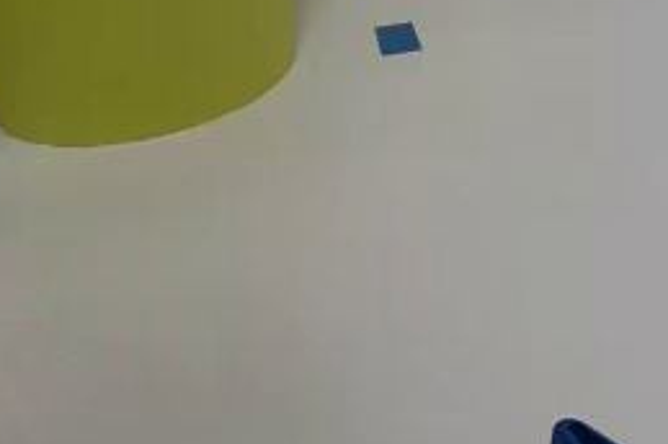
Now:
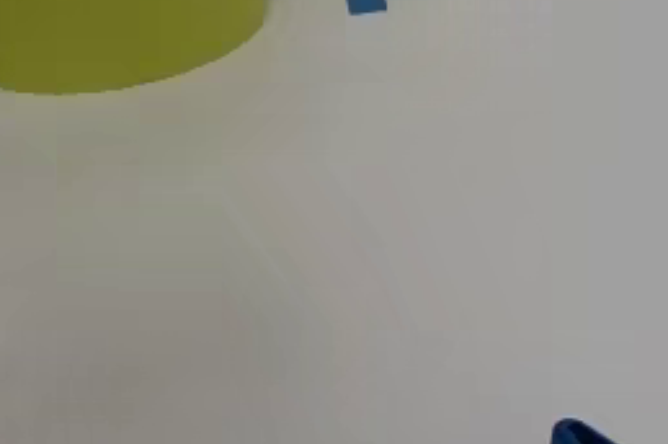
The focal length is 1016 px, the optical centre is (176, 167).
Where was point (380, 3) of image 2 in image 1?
[412, 41]
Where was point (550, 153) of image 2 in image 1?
[601, 204]
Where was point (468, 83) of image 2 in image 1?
[509, 128]
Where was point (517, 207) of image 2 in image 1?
[568, 265]
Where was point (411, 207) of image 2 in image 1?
[454, 267]
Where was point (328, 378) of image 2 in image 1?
out of view
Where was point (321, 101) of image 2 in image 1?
[354, 150]
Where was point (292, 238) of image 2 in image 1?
[329, 302]
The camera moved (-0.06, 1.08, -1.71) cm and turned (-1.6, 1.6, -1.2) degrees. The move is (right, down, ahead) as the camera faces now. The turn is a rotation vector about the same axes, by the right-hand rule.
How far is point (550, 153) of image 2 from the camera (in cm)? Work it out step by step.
Match in image 1: (601, 204)
Lens distortion: small
With the camera's turn undone = (601, 204) rotated by (1.6, -1.6, 1.2) degrees = (567, 184)
Shift in y = 184 - 153 = 31 px
Pixels from centre = 184 - 167 = 17 px
Depth = (focal length × move down - pixels from centre × move ahead) / shift = (1016 × 1.08 - 17 × (-1.71)) / 31 = (1097.28 - (-29.07)) / 31 = 1126.35 / 31 = 36.3 cm
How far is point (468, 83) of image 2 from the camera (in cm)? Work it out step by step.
Match in image 1: (509, 128)
Lens distortion: small
With the camera's turn undone = (509, 128) rotated by (1.6, -1.6, 1.2) degrees = (479, 107)
Shift in y = 107 - 83 = 24 px
Pixels from centre = 107 - 167 = -60 px
Depth = (focal length × move down - pixels from centre × move ahead) / shift = (1016 × 1.08 - (-60) × (-1.71)) / 24 = (1097.28 - 102.6) / 24 = 994.68 / 24 = 41.4 cm
